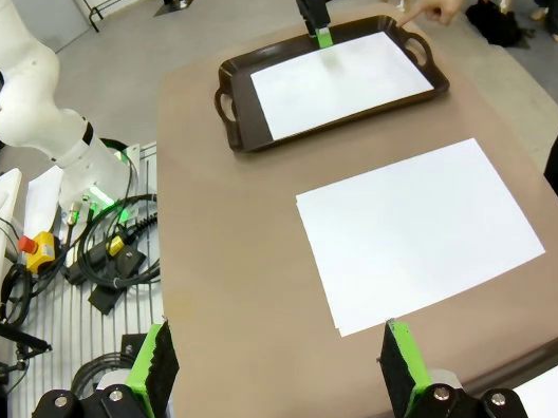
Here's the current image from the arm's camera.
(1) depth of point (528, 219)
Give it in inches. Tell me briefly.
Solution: Measured from the camera, point (528, 219) is 17.6in away.
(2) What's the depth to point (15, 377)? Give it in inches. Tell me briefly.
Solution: In camera coordinates, point (15, 377) has a depth of 25.4in.
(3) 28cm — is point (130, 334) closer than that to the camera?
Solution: Nope
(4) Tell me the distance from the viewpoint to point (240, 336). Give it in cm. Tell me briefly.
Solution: Along the camera's viewing axis, point (240, 336) is 46.9cm out.
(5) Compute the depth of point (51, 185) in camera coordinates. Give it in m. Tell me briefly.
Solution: The distance from the camera to point (51, 185) is 0.954m.
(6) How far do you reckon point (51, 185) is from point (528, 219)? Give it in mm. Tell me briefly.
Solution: The vector from point (51, 185) to point (528, 219) has a length of 1119mm.
